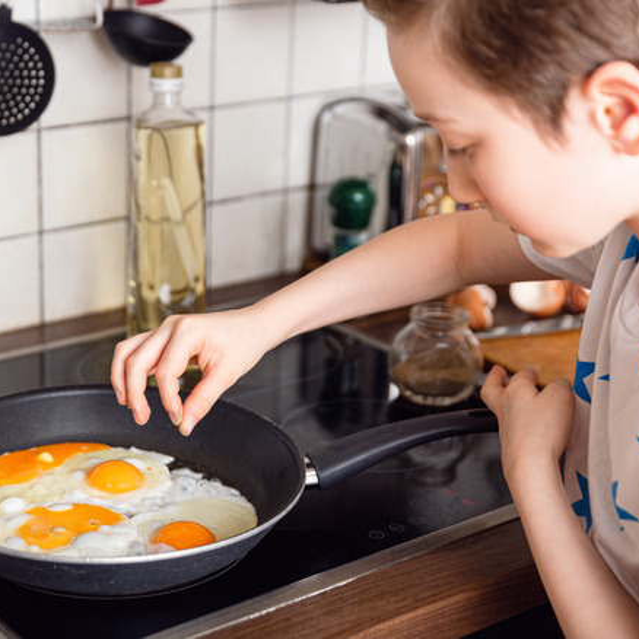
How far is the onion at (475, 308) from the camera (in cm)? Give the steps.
Opposite edges: (446, 300), (497, 300)
Real size ≈ 6.6 cm
Size in the image = 497 - 446 = 51 px
Focal length ≈ 1170 px
Distance = focal length × real size / size in the image = 1170 × 6.6 / 51 = 151.4 cm
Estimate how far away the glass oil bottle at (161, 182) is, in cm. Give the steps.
Opposite edges: (158, 62), (158, 326)
Real size ≈ 32.7 cm
Size in the image = 326 - 62 = 264 px
Distance = focal length × real size / size in the image = 1170 × 32.7 / 264 = 144.9 cm
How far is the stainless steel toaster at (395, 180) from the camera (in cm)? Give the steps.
Opposite edges: (393, 96), (305, 269)
Real size ≈ 27.0 cm
Size in the image = √((393 - 305)² + (269 - 96)²) = 194 px
Distance = focal length × real size / size in the image = 1170 × 27.0 / 194 = 162.8 cm
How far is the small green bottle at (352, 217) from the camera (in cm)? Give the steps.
Opposite edges: (349, 176), (353, 248)
Real size ≈ 9.9 cm
Size in the image = √((353 - 349)² + (248 - 176)²) = 72 px
Distance = focal length × real size / size in the image = 1170 × 9.9 / 72 = 160.9 cm
